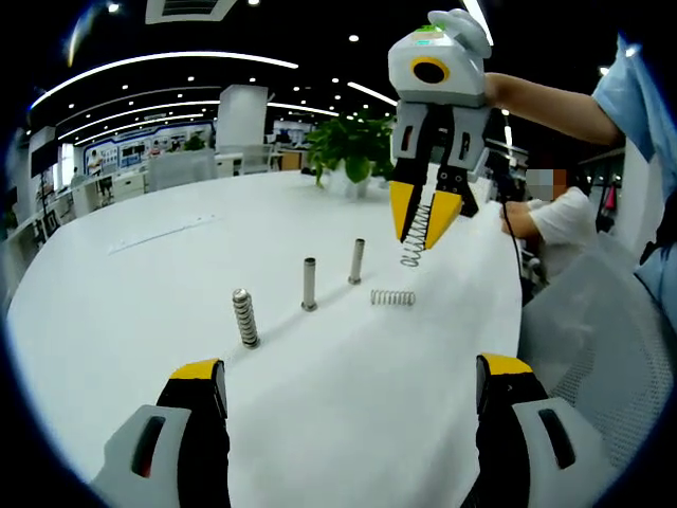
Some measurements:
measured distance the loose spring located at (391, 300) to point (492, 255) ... 0.336 m
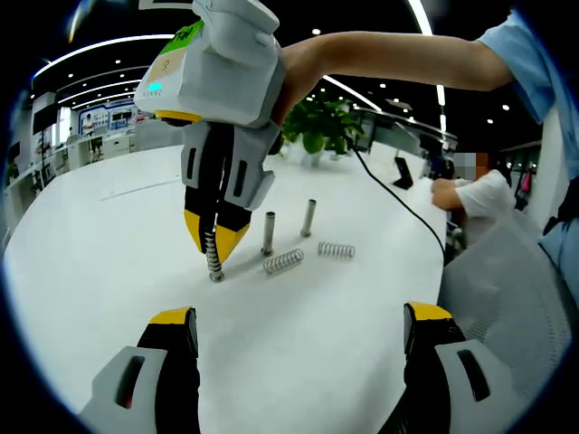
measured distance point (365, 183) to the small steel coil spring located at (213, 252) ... 0.632 m
